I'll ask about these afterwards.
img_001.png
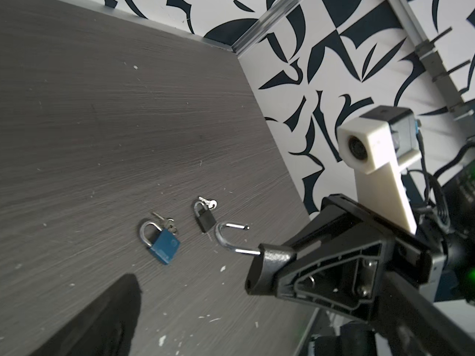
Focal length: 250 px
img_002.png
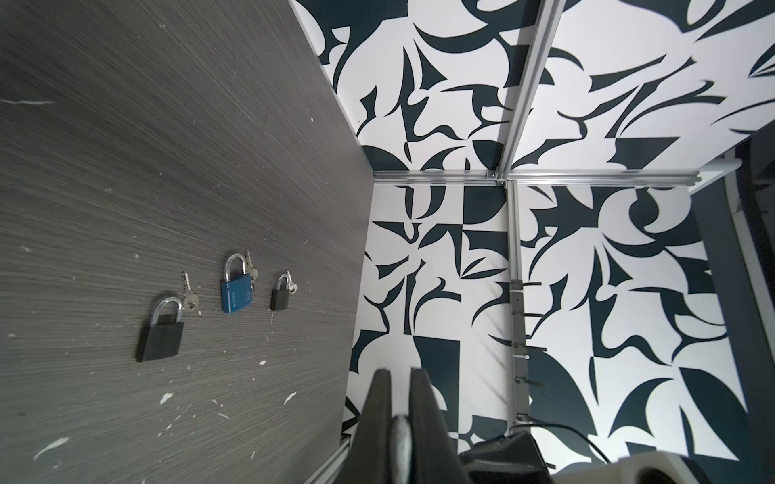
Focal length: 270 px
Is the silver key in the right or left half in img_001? Left
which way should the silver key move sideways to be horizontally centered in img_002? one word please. Right
